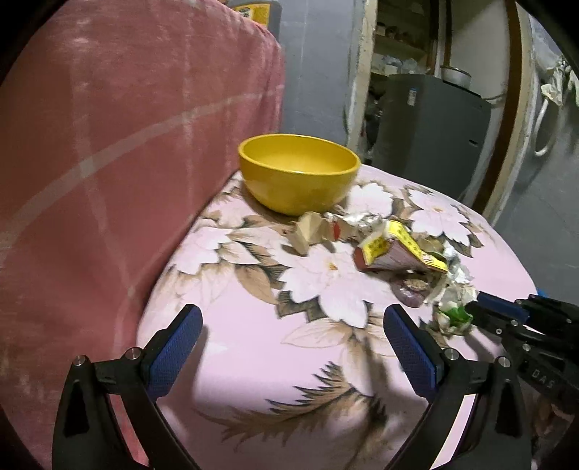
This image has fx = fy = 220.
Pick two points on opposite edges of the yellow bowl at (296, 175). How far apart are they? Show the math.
Real size ≈ 11.4 cm
Edges: (240, 169), (353, 181)
Apparent size = √((353 − 240)² + (181 − 169)²) = 114 px
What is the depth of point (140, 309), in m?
0.144
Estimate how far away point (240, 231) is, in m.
0.198
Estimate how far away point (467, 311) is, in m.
0.123
